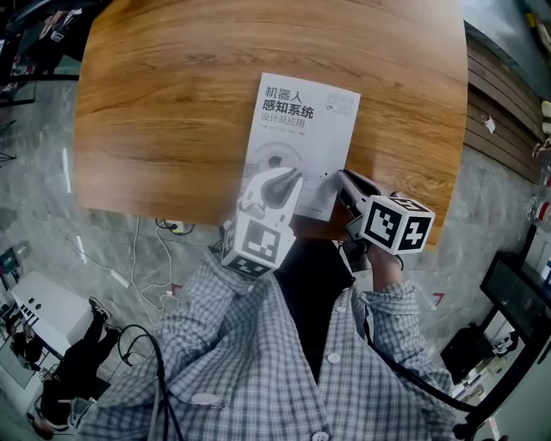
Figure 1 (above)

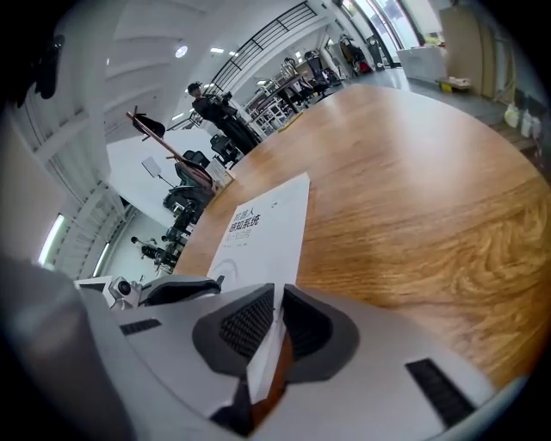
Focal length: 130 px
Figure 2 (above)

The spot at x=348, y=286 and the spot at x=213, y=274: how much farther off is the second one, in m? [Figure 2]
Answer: 0.130
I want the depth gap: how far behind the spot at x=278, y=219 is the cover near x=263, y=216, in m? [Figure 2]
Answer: 0.033
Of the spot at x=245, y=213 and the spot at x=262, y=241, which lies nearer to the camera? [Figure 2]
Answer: spot at x=262, y=241
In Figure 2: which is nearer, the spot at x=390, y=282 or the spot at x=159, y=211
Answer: spot at x=390, y=282
